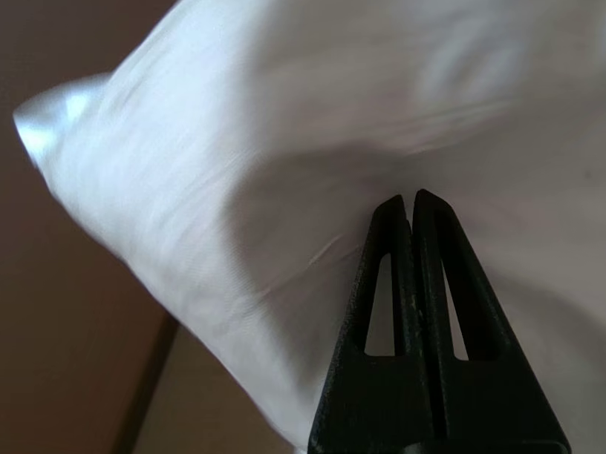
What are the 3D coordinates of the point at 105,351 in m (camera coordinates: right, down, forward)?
(-0.397, 0.253, 1.044)

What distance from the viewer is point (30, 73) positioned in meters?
0.986

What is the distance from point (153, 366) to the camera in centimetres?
111.0

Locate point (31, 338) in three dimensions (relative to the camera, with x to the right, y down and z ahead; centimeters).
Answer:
(-47.2, 19.7, 92.1)

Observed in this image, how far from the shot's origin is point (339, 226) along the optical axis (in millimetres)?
136

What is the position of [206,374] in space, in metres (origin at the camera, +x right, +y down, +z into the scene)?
(-0.197, 0.309, 1.045)

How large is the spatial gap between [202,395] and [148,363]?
16.4 centimetres

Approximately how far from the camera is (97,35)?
1.136m

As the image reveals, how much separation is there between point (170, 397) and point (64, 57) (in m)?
0.730

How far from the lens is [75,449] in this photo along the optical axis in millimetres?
965

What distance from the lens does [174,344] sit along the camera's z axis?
1131 mm

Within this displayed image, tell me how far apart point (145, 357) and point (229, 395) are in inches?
9.67

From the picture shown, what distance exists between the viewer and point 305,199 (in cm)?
13.5

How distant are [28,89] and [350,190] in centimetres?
102.1

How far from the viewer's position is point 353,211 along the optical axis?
0.136 m

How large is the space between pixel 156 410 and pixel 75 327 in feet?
0.782

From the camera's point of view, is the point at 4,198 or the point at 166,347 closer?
the point at 4,198

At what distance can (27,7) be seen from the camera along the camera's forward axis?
100.2 centimetres

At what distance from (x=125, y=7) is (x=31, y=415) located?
2.961 feet
